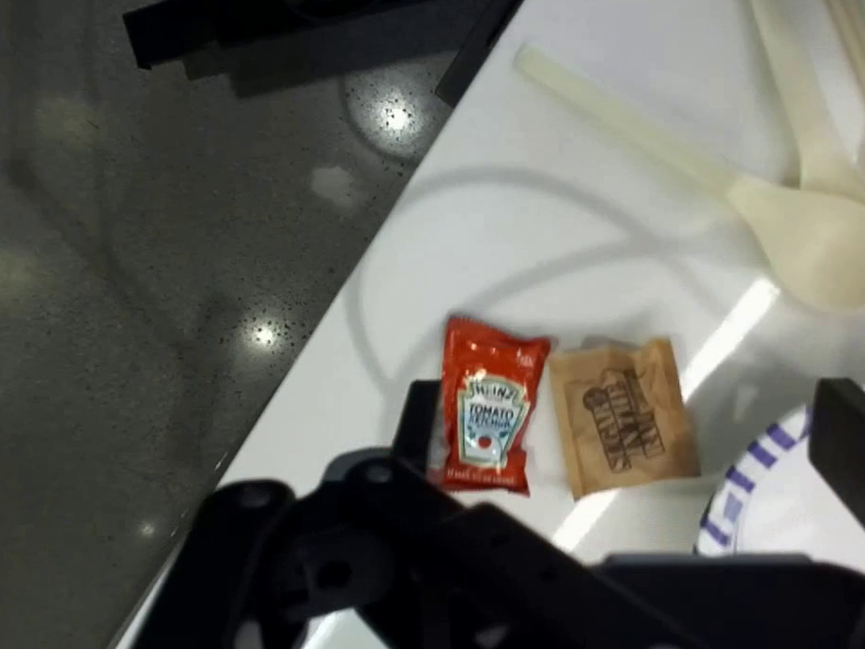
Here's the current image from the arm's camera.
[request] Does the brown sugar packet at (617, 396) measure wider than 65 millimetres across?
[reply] No
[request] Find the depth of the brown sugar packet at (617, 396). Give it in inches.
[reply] Depth: 9.9 inches.
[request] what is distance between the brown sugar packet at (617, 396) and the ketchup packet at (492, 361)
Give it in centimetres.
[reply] 4.8 centimetres or so.
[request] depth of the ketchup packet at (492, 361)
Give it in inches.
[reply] Somewhere near 10.1 inches.
